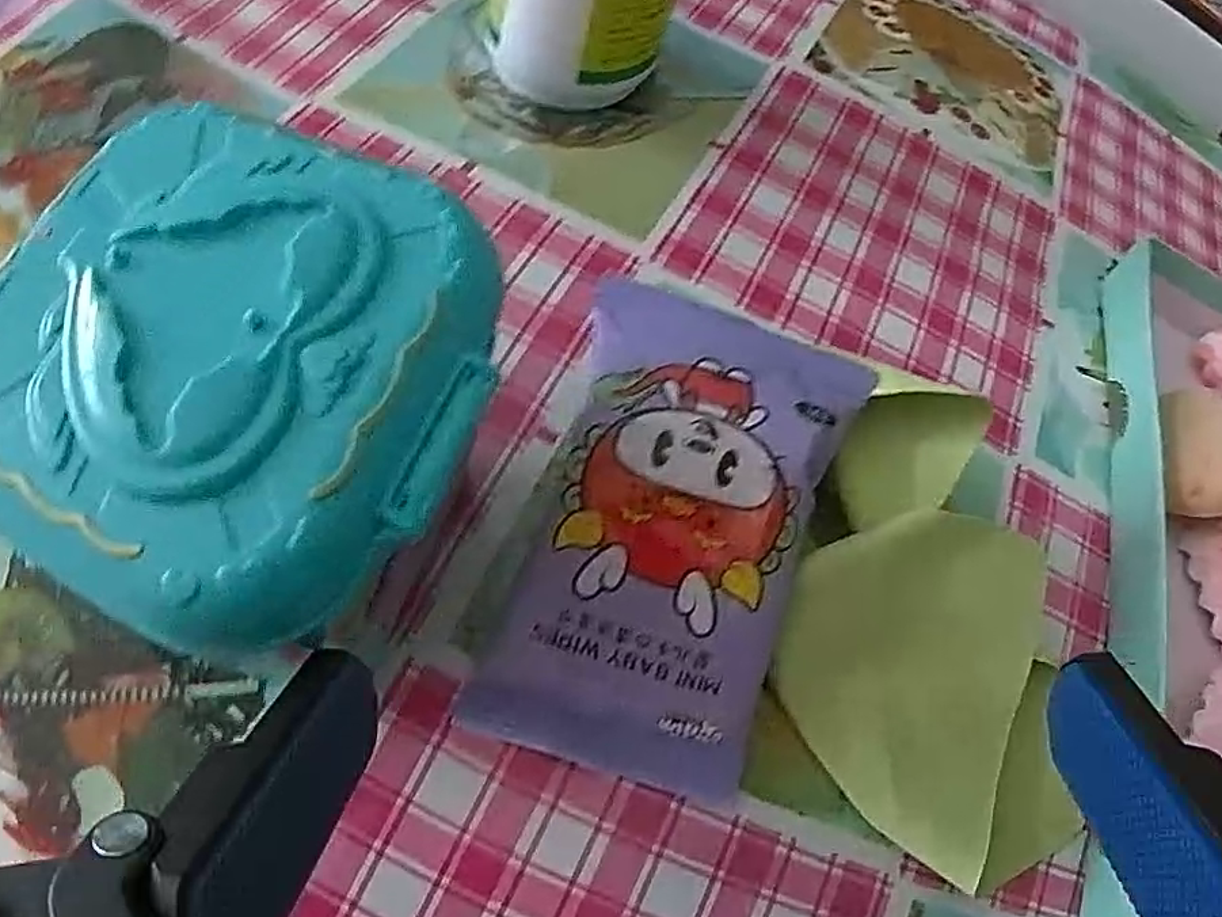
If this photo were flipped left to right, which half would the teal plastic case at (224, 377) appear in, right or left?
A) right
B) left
A

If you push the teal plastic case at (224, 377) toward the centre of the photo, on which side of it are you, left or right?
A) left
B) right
A

